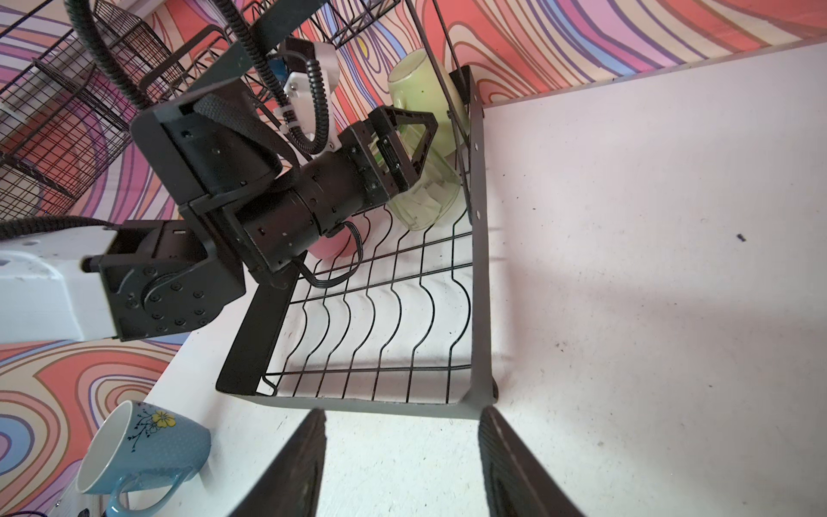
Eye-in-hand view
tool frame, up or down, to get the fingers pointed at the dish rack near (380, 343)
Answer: Down.
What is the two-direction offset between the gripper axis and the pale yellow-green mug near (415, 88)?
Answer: Right by 2 centimetres; up by 10 centimetres.
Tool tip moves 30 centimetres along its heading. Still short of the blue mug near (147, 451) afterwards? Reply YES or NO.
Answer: NO.
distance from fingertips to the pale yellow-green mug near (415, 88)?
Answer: Around 33 centimetres.
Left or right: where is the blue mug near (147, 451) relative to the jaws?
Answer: Left.
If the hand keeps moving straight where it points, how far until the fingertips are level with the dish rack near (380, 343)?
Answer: Around 16 centimetres.
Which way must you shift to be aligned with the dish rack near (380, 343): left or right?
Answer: Left.
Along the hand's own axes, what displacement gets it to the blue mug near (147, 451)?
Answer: Left by 27 centimetres; down by 23 centimetres; forward by 13 centimetres.
